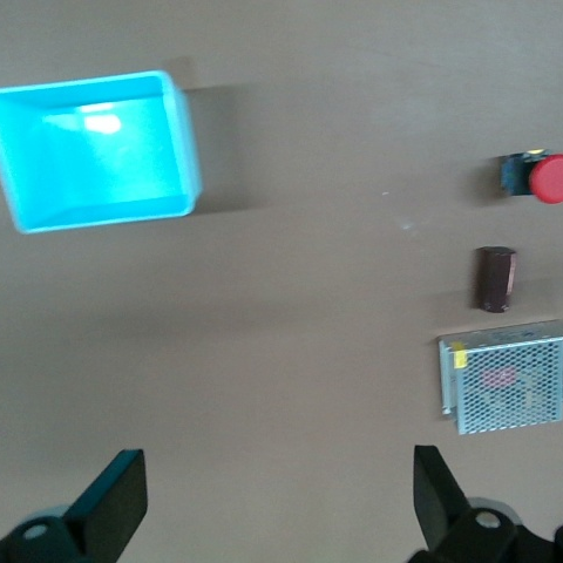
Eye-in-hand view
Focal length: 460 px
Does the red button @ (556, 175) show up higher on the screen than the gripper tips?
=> Yes.
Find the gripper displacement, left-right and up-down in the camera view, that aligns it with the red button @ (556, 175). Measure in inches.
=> Aligning the claw with the red button @ (556, 175) in the gripper frame takes 8.1 inches to the right and 5.2 inches up.
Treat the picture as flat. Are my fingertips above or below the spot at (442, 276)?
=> The fingertips appear below the spot at (442, 276) in the picture.
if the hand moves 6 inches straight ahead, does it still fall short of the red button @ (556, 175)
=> Yes.
